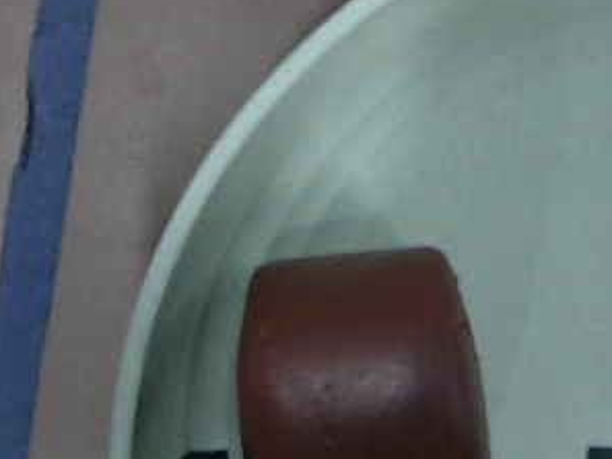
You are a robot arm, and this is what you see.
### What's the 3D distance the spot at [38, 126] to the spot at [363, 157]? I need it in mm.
58

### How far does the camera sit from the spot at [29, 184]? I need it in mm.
172

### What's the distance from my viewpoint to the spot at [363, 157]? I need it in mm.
163

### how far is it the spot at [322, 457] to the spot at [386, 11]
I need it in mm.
66

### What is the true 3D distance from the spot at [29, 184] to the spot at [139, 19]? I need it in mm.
36

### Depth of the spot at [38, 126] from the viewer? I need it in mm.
169

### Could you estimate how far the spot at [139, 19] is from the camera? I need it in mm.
164

